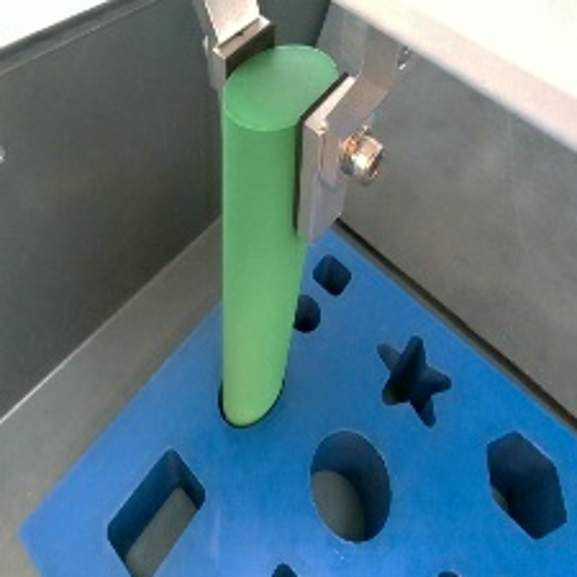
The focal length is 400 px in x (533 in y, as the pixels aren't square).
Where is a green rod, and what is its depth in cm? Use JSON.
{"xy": [265, 101], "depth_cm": 11.0}
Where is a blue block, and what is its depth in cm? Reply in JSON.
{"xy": [380, 393], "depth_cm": 23.3}
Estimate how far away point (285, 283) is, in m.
0.15
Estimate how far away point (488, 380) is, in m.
0.24
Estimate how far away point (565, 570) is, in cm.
19.5
